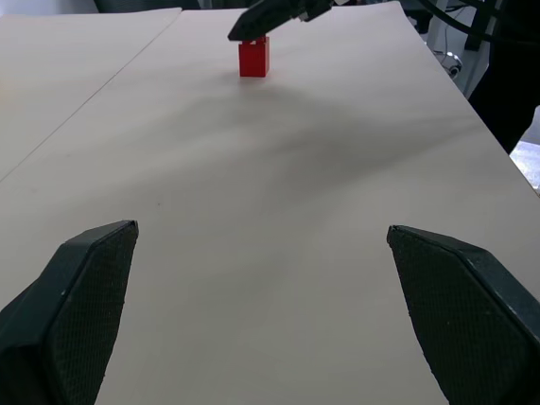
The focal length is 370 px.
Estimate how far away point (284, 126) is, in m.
0.346
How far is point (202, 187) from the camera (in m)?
0.281
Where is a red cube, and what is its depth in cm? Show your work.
Location: (252, 50)
Endpoints: (239, 56), (269, 56)
Size in the image = 269 - 239 = 30 px
True size: about 3.5 cm
Depth = focal length * true size / size in the image = 370 * 3.5 / 30 = 43.2 cm
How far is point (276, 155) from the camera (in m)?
0.308
